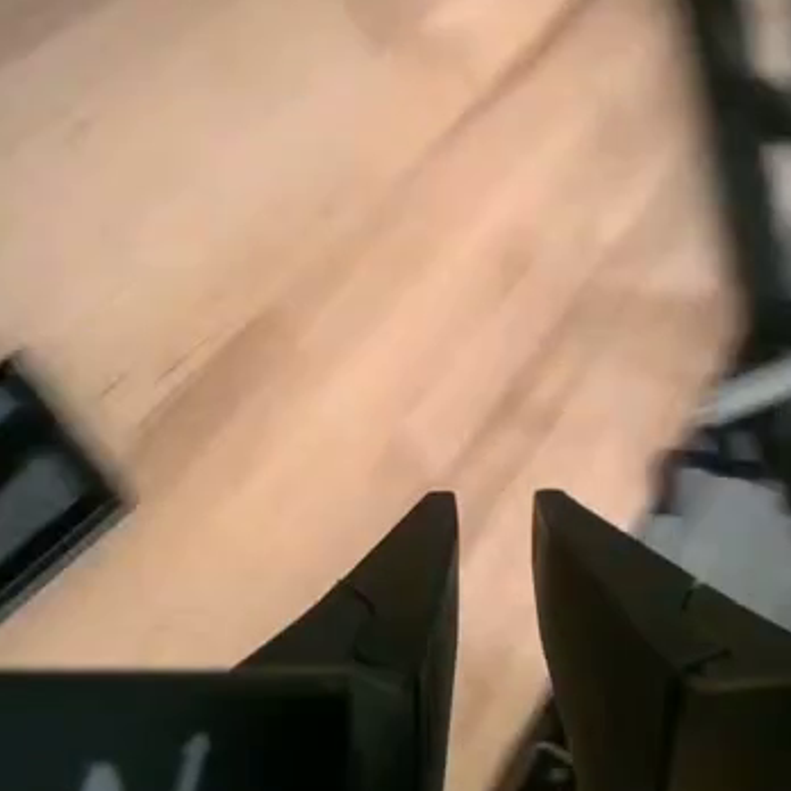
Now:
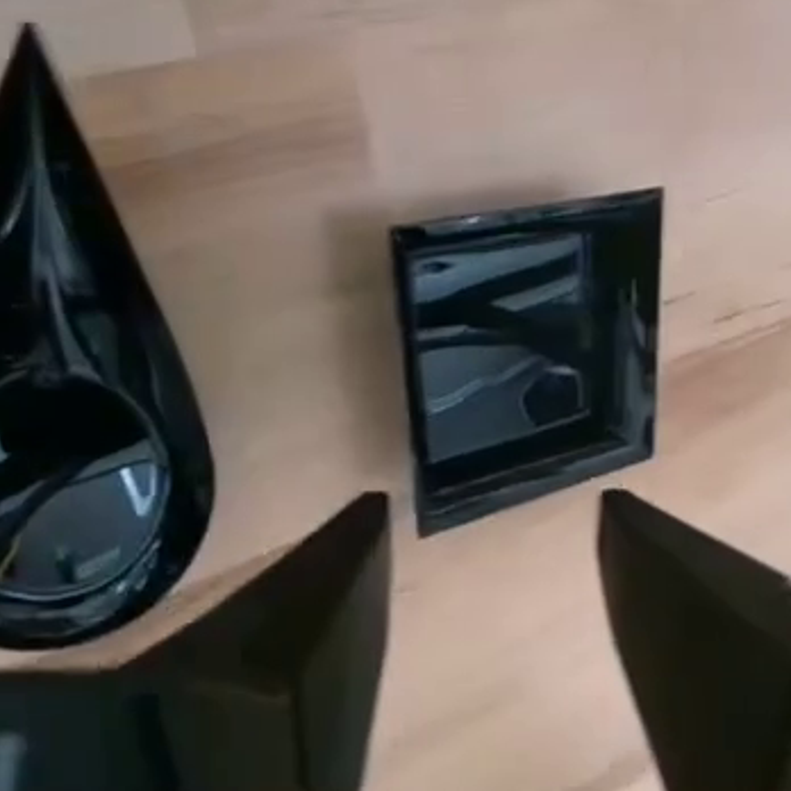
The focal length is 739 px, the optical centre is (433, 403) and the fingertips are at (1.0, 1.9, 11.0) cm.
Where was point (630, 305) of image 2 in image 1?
[58, 430]
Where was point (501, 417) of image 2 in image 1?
[0, 537]
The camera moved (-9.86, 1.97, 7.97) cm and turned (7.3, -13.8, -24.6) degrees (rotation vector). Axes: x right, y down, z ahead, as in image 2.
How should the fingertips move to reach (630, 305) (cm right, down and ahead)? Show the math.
In image 1: (58, 430)
Lens distortion: small
Without the rotation = (58, 430) rotated by (-7.3, 13.8, 24.6) degrees = (258, 406)
Parallax in x = 258 - 630 = -372 px
Pixels from centre = 258 - 433 = -175 px
Depth = (focal length · move right - pixels from centre · move ahead) / parallax = (739 · (-9.86) - (-175) · 7.97) / (-372) = (-7286.54 - (-1394.75)) / (-372) = -5891.79 / (-372) = 15.8 cm
Right of the camera = (x - centre x) · depth / focal length = (630 - 433) · 15.8 / 739 = 4.2 cm
Down from the camera = (y - centre y) · depth / focal length = (305 - 403) · 15.8 / 739 = -2.1 cm
From the fingertips = (right, down, depth) - fingertips = (4.2, -2.1, 15.8) - (1.0, 1.9, 11.0) = (3.2, -4.0, 4.8) cm
Between the fingers? no
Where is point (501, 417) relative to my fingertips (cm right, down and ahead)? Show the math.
In image 1: (0, 537)
Lens distortion: small
Without the rotation = (0, 537) rotated by (-7.3, 13.8, 24.6) degrees = (171, 473)
Parallax in x = 171 - 501 = -330 px
Pixels from centre = 171 - 433 = -262 px
Depth = (focal length · move right - pixels from centre · move ahead) / parallax = (739 · (-9.86) - (-262) · 7.97) / (-330) = (-7286.54 - (-2088.14)) / (-330) = -5198.4 / (-330) = 15.8 cm
Right of the camera = (x - centre x) · depth / focal length = (501 - 433) · 15.8 / 739 = 1.5 cm
Down from the camera = (y - centre y) · depth / focal length = (417 - 403) · 15.8 / 739 = 0.3 cm
From the fingertips = (right, down, depth) - fingertips = (1.5, 0.3, 15.8) - (1.0, 1.9, 11.0) = (0.5, -1.6, 4.8) cm
Between the fingers? no
